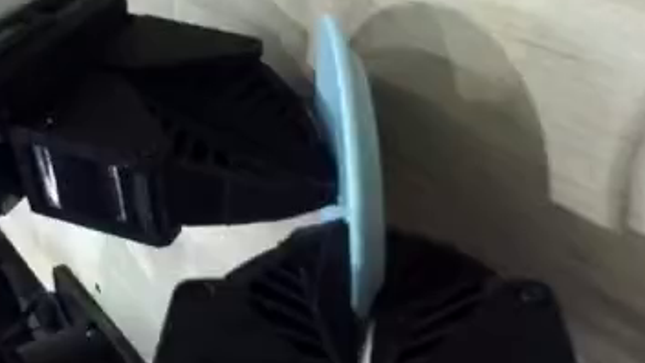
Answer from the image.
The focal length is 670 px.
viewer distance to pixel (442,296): 0.146 m
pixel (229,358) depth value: 0.127 m
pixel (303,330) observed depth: 0.139 m
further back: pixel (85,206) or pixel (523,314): pixel (85,206)
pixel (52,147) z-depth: 0.213 m
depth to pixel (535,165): 0.191 m
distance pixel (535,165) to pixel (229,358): 0.109 m
